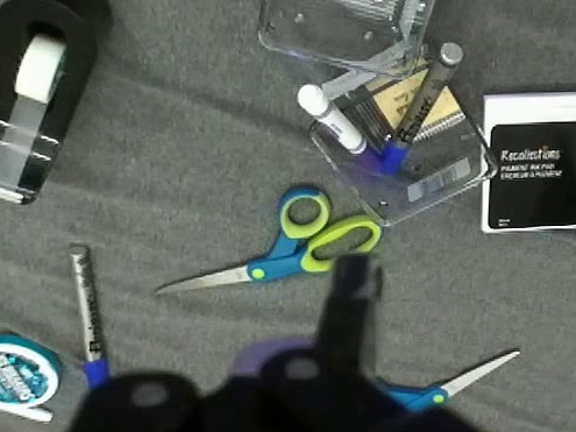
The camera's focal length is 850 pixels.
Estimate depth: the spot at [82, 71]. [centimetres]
62.6 cm or so.
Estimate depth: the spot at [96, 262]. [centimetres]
77.4 cm or so.
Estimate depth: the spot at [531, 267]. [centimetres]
73.5 cm or so.
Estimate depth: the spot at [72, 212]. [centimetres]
74.3 cm or so.
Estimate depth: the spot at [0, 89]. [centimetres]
62.8 cm or so.
